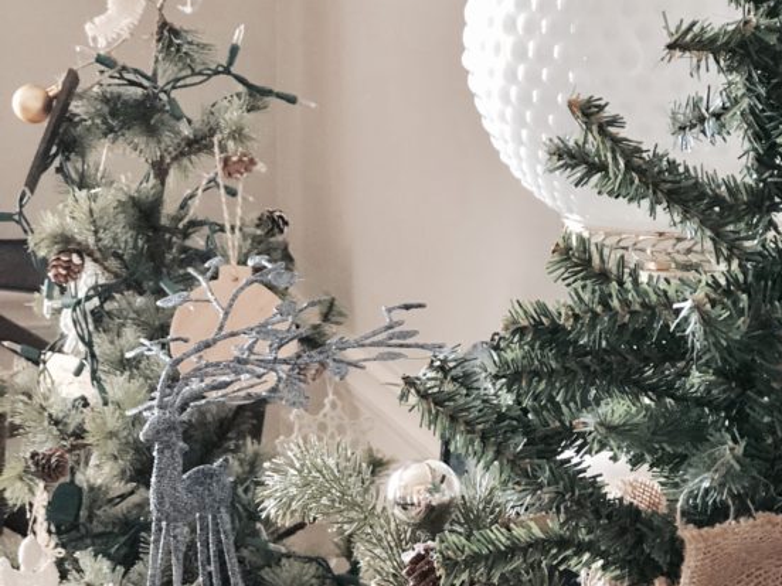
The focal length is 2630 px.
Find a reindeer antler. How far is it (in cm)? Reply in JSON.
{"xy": [269, 347], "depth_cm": 145.9}
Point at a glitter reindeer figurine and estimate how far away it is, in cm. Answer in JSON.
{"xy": [210, 486], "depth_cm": 158.9}
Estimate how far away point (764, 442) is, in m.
1.163
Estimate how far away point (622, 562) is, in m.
1.186
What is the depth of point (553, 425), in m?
1.174
